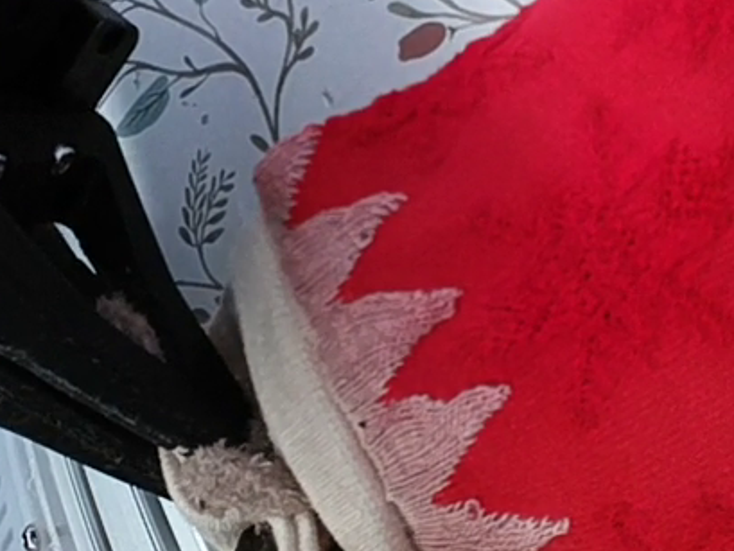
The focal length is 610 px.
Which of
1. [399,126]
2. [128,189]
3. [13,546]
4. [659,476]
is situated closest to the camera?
[659,476]

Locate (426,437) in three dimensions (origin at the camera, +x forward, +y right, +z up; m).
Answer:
(0.073, 0.007, -0.020)

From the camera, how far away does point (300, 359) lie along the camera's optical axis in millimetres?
82

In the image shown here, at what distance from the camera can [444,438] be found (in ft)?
0.237

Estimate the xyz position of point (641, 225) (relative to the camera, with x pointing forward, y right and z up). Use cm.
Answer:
(6.6, 3.2, 0.5)

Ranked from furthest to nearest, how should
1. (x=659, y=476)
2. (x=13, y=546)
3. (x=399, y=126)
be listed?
(x=13, y=546), (x=399, y=126), (x=659, y=476)

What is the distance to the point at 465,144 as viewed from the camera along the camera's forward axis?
0.079 metres

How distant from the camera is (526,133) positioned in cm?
7.6

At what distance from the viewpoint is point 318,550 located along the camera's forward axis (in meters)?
0.083

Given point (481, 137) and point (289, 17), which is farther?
point (289, 17)

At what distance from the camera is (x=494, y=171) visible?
7.6 cm

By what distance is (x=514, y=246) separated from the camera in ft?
0.238

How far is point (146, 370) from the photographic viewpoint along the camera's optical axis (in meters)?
0.089

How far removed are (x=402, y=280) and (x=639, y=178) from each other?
0.032 m

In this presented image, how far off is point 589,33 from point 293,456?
0.071m

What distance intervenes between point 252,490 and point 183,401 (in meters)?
0.018

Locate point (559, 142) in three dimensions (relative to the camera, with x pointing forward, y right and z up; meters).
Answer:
(0.073, 0.024, 0.016)

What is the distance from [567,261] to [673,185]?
1.5 centimetres

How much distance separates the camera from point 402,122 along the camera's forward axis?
84mm

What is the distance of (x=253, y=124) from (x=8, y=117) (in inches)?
2.22

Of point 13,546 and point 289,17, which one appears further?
point 13,546

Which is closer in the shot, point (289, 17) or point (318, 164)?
point (318, 164)
